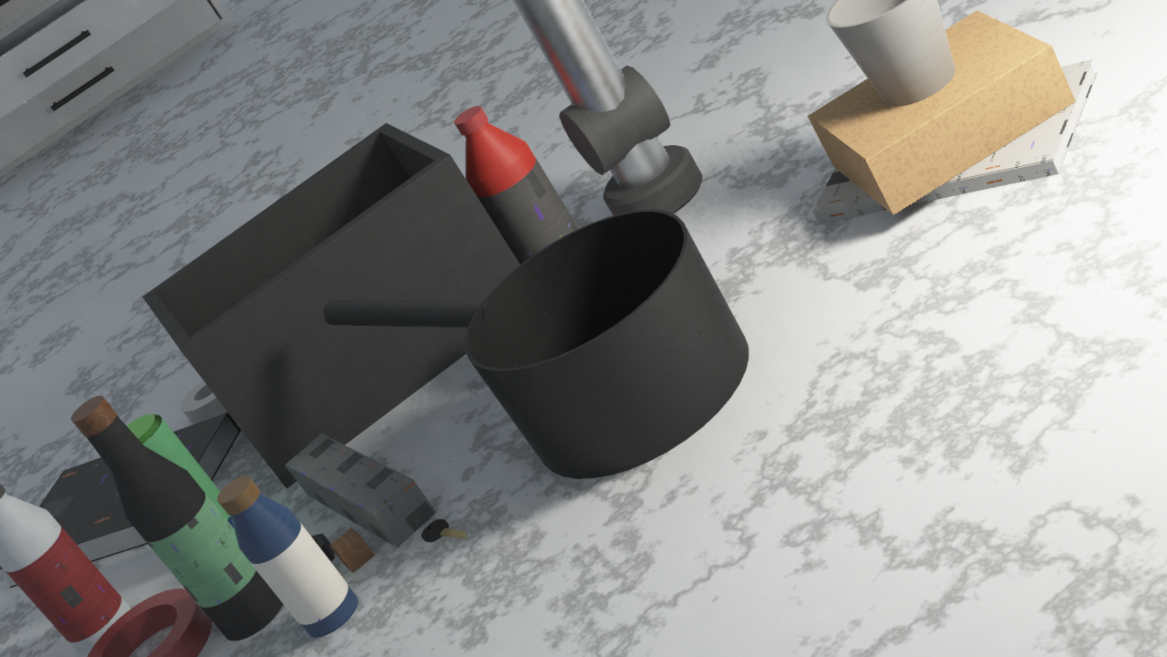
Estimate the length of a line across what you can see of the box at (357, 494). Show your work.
Actual size ~ 5.4 cm
Edge pixels: (344, 516), (377, 461)
Size in pixels = sqrt((377 - 344)**2 + (516 - 461)**2) = 64 px
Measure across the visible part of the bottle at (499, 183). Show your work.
Actual size ~ 6.6 cm
Edge pixels: (478, 196), (537, 160)
Size in pixels = sqrt((537 - 478)**2 + (196 - 160)**2) = 69 px
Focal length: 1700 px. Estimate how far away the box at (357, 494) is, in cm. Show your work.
Distance = focal length * actual size / size in pixels = 1700 * 5.4 / 64 = 143.4 cm
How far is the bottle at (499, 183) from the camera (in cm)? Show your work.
Distance = focal length * actual size / size in pixels = 1700 * 6.6 / 69 = 162.6 cm
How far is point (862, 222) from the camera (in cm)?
143.7
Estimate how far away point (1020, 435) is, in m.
1.105
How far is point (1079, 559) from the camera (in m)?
0.987
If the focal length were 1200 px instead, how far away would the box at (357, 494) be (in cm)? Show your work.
Distance = focal length * actual size / size in pixels = 1200 * 5.4 / 64 = 101.2 cm
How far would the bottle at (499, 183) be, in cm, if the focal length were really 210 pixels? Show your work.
Distance = focal length * actual size / size in pixels = 210 * 6.6 / 69 = 20.1 cm
